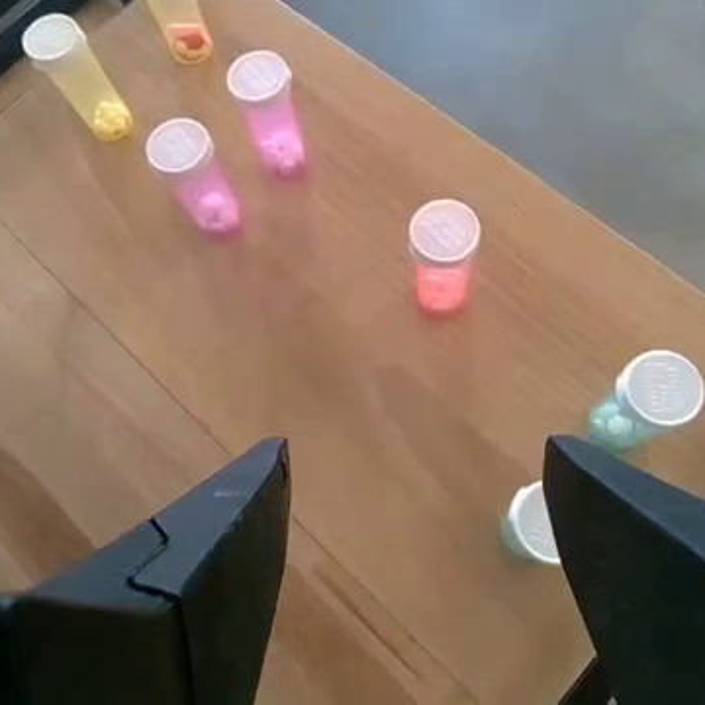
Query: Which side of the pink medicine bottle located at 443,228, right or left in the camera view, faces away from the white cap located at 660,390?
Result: left
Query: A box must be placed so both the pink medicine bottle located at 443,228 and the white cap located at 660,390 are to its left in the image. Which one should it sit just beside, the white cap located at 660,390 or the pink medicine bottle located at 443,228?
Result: the white cap
